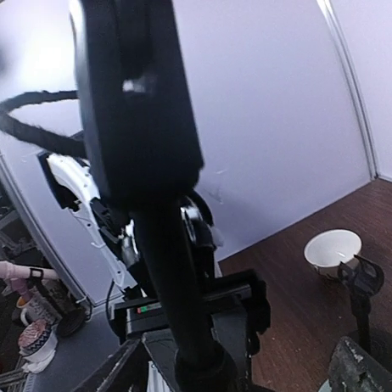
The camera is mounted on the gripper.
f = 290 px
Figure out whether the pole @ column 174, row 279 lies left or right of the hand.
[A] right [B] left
[B] left
